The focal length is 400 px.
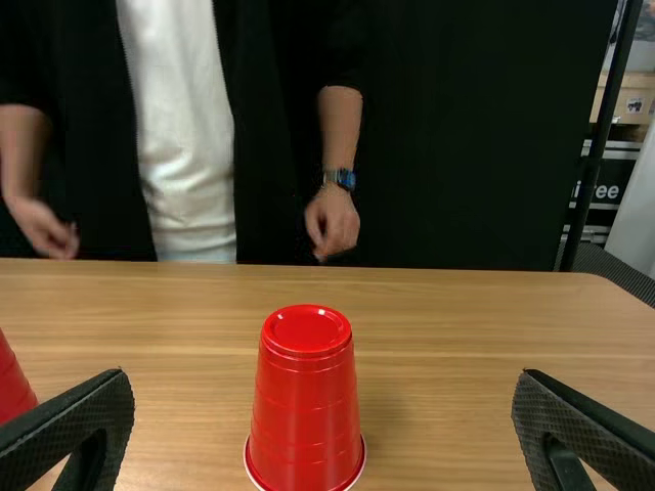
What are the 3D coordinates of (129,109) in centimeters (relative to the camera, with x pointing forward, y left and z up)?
(58.3, 28.3, 20.3)

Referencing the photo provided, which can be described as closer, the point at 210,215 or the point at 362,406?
the point at 362,406

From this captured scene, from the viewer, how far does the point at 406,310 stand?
1.723 feet

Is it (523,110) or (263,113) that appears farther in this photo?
(523,110)

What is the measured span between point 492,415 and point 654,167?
84.15 inches

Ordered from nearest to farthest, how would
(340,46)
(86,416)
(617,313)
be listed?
(86,416) → (617,313) → (340,46)

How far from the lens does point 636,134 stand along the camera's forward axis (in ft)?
6.493

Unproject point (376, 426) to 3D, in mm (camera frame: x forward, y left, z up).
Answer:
(340, -47, -154)

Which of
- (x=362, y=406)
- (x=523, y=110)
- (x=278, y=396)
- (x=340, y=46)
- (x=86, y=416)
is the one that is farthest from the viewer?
(x=523, y=110)

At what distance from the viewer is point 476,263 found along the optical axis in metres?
1.002

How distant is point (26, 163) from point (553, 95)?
100.2 cm

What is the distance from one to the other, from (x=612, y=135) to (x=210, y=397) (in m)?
2.392

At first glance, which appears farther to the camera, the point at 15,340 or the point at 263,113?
the point at 263,113

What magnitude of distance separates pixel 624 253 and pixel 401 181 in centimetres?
177.5

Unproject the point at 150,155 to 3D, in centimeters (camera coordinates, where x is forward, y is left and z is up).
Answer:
(61.0, 26.2, 14.1)

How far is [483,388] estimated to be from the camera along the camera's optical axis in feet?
1.275

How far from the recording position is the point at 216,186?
0.640 meters

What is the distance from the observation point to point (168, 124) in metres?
0.593

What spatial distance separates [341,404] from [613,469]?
21.8cm

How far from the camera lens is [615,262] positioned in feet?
5.778

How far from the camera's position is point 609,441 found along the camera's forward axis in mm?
63

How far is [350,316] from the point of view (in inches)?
19.98

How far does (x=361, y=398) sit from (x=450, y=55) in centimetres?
72.4
